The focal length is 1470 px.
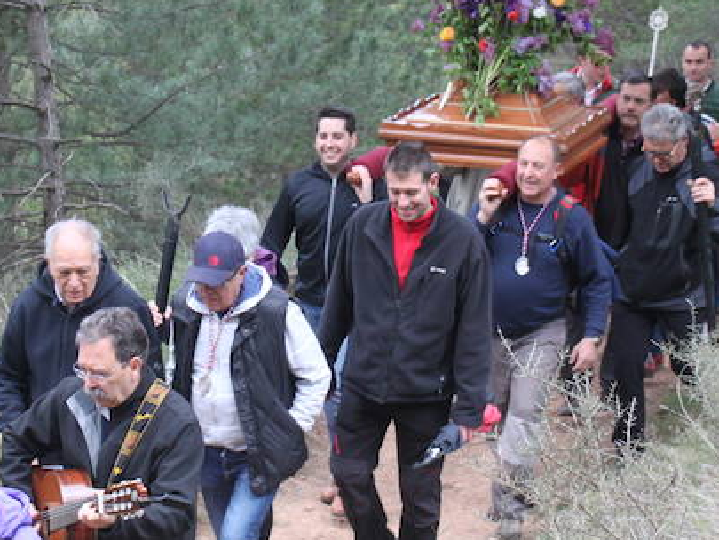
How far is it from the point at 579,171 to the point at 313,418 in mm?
3746

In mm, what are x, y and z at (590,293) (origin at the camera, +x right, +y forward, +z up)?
(1113, 7085, -115)

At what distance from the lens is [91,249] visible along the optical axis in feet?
18.3

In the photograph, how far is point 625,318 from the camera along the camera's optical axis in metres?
7.65

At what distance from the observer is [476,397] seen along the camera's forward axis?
6.23 m

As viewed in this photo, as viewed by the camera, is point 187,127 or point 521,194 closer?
point 521,194

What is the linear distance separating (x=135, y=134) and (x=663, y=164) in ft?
29.2

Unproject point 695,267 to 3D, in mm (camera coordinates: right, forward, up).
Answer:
(1746, 7633, 14)

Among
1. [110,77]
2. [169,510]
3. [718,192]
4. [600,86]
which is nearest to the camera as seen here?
[169,510]

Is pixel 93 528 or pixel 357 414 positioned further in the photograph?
pixel 357 414

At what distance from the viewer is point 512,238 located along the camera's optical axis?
7145 millimetres

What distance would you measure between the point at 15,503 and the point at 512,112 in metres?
5.36

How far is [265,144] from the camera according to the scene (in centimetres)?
1666

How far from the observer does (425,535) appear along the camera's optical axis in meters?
6.58

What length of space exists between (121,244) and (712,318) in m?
9.72

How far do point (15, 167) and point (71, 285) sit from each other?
9785 millimetres

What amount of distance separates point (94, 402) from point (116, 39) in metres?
11.1

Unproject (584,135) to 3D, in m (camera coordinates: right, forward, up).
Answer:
(1.33, 8.65, 0.79)

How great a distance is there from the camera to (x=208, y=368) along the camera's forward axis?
19.0ft

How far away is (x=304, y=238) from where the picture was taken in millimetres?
7995

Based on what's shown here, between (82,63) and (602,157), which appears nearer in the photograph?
(602,157)

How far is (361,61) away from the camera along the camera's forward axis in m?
18.4

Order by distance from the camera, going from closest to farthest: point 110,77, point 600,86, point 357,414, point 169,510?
point 169,510 → point 357,414 → point 600,86 → point 110,77
